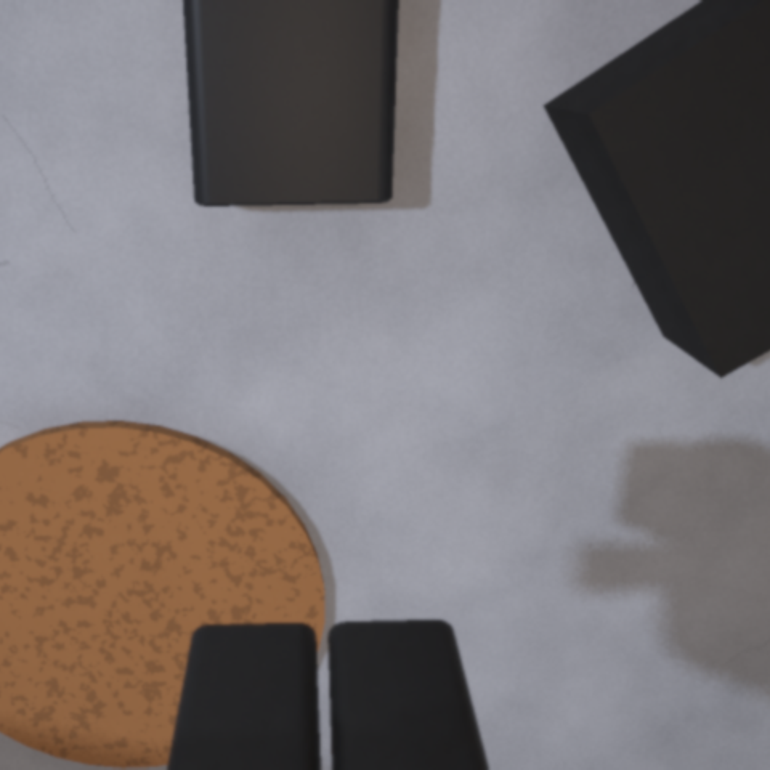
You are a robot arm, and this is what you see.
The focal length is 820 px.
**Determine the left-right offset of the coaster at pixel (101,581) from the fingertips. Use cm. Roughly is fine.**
left by 5 cm

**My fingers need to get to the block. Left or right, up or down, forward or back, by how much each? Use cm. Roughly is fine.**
right by 7 cm, up by 4 cm, forward by 8 cm

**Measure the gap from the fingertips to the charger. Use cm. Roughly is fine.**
11 cm

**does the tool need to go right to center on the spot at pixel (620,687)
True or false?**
true

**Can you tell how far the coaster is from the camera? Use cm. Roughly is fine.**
20 cm

